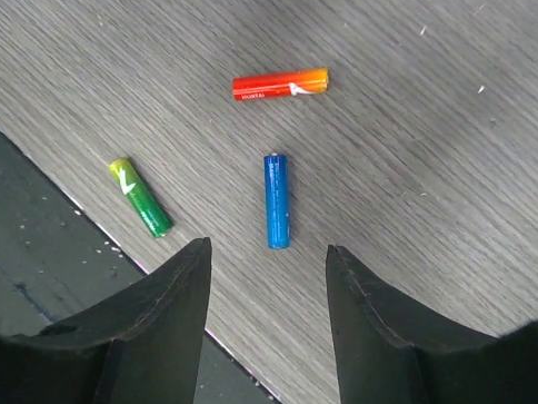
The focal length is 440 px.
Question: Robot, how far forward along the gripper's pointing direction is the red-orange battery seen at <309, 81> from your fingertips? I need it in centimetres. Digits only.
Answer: 7.5

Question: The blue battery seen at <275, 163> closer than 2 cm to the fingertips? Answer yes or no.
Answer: no

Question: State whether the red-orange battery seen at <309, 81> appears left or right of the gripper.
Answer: right

